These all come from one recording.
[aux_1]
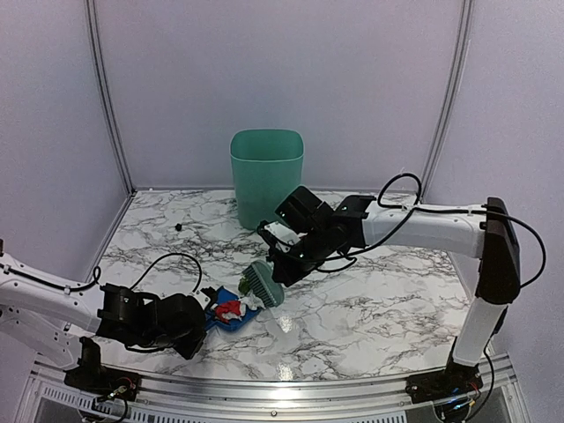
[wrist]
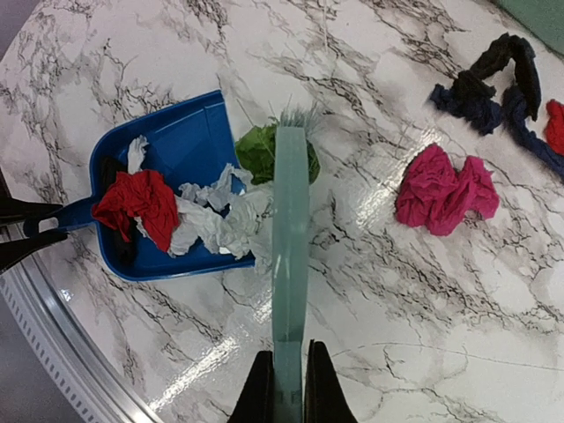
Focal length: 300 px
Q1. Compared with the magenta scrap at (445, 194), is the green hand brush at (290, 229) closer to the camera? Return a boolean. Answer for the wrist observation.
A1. True

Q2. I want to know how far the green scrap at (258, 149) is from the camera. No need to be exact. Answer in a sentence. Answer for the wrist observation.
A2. The distance between the lens and the green scrap at (258, 149) is 192 mm.

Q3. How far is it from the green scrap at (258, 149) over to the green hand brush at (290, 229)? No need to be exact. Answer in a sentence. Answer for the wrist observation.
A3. The green scrap at (258, 149) and the green hand brush at (290, 229) sit about 122 mm from each other.

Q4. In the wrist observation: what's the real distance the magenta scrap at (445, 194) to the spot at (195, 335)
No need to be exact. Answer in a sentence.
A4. Taking depth into account, the magenta scrap at (445, 194) and the spot at (195, 335) are 204 mm apart.

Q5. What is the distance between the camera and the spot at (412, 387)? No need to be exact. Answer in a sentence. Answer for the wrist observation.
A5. The spot at (412, 387) has a depth from the camera of 181 mm.

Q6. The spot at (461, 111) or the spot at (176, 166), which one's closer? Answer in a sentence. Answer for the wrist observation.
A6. Looking at the spot at (176, 166) and the spot at (461, 111), what sits nearer the lens is the spot at (461, 111).

